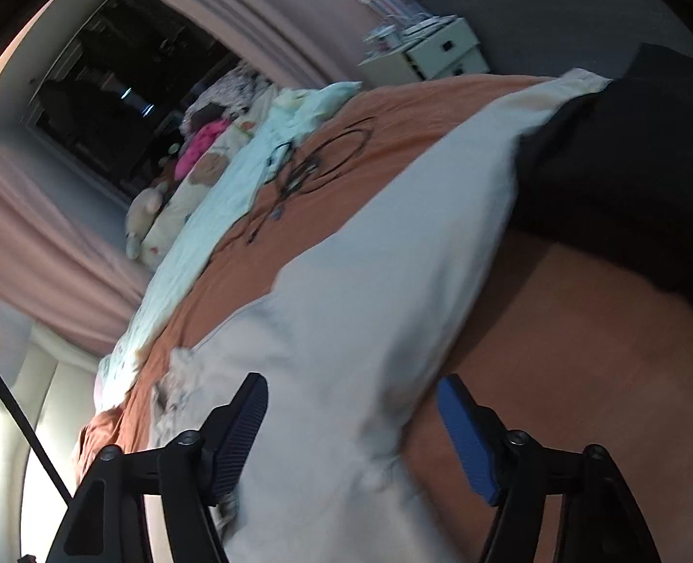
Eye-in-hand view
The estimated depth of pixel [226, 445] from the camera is 72 mm.
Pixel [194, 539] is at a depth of 37 mm.
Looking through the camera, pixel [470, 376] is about 218 mm away.
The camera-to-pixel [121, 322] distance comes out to 1282 mm.
